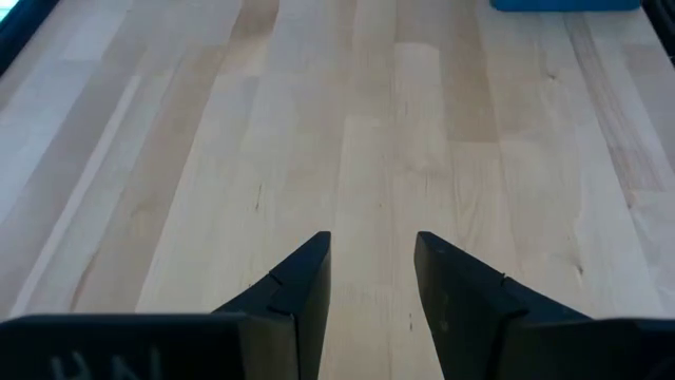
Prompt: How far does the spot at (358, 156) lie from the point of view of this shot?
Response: 0.305 m

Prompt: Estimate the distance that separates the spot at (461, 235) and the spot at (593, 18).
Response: 0.325 m

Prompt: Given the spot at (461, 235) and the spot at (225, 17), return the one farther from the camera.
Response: The spot at (225, 17)

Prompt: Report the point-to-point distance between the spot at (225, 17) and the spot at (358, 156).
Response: 0.257 m

